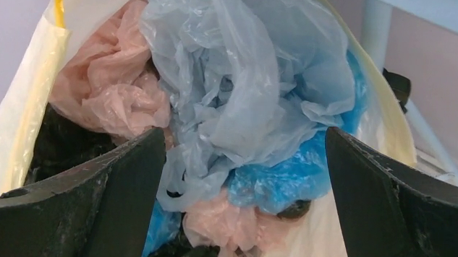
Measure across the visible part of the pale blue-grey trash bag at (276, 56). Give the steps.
Real span ≈ 15.1 cm
Endpoints: (157, 68), (346, 50)
Span in pixels = √((346 - 157)² + (68 - 50)²) = 190 px
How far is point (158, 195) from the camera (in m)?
0.23
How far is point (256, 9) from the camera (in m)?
0.24
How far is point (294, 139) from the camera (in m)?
0.25
